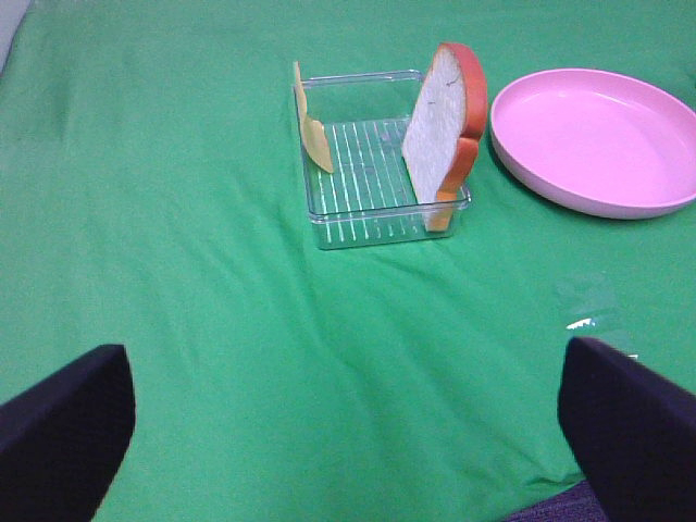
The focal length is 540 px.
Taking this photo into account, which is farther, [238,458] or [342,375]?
[342,375]

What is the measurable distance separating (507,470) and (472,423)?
0.114 ft

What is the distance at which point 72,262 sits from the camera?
455 mm

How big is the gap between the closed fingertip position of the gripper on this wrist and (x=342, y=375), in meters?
0.28

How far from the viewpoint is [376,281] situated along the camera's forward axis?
17.41 inches

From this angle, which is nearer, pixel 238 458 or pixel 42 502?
pixel 42 502

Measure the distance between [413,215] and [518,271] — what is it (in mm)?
99

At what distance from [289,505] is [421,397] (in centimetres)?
11.2

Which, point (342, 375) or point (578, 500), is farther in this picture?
point (342, 375)

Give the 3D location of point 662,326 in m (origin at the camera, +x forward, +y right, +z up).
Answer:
(0.417, 0.244, -0.069)

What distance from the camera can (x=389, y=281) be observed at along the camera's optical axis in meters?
0.44

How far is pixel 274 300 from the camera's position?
1.410 feet

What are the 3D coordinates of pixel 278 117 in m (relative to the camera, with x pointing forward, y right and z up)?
(0.579, -0.072, 0.129)

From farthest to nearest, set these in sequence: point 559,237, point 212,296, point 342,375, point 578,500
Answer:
point 559,237 > point 212,296 > point 342,375 > point 578,500

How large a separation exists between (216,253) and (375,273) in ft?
0.45

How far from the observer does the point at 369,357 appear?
398 millimetres

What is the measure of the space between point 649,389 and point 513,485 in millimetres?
287

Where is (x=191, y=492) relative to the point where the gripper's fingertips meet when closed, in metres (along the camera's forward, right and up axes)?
(0.219, -0.097, -0.128)

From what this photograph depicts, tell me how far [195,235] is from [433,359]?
231 mm

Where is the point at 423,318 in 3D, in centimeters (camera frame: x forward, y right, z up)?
(42.0, 6.1, -6.3)

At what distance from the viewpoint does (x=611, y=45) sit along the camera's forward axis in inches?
26.34

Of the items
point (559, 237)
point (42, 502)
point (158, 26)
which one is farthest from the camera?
point (158, 26)

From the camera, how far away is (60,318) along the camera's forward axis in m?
0.42

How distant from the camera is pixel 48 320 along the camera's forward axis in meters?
0.42

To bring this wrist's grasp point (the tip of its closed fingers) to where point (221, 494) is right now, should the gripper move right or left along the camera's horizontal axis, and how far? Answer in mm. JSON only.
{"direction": "left", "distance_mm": 78}

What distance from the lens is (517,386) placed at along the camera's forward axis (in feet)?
1.26

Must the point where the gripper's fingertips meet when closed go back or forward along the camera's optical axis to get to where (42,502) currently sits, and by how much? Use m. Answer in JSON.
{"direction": "back", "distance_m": 0.034}
